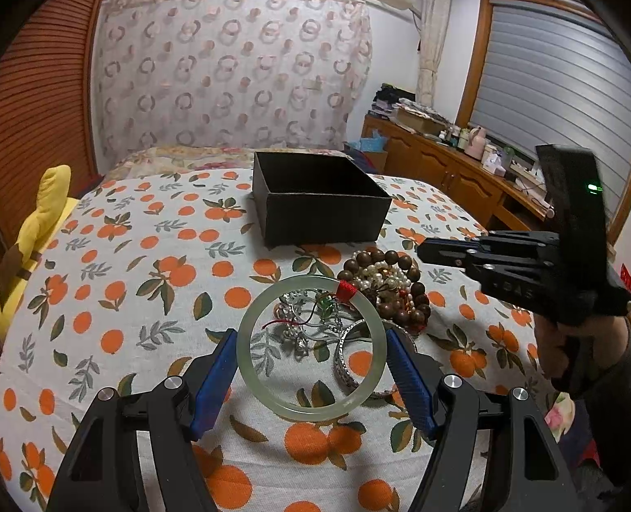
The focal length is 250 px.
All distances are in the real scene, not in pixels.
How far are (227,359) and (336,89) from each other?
7.598ft

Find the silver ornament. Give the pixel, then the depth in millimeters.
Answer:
[293, 329], 174 millimeters

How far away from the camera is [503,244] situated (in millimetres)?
169

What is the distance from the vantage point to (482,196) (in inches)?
47.38

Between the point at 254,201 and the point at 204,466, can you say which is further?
the point at 254,201

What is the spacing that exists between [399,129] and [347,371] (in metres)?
2.054

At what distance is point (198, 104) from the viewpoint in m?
1.581

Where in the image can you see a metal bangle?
(347, 363)

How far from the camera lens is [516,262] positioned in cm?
12.8

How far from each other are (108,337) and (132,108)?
2170 millimetres

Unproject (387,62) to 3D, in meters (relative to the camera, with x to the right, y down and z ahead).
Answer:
(0.670, -1.822, 1.785)

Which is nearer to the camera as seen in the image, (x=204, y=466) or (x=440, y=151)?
(x=204, y=466)

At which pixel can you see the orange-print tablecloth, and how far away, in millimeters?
[121,299], 160 millimeters

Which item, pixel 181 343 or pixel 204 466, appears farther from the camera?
pixel 181 343

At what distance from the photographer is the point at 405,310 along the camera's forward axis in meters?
0.187

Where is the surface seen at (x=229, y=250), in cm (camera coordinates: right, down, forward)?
(-8.2, -0.6, 23.1)

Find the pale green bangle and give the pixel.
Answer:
(245, 353)

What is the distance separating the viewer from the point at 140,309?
0.159m

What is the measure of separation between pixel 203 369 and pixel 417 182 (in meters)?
0.547

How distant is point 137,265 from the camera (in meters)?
0.191

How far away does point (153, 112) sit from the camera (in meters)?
1.455
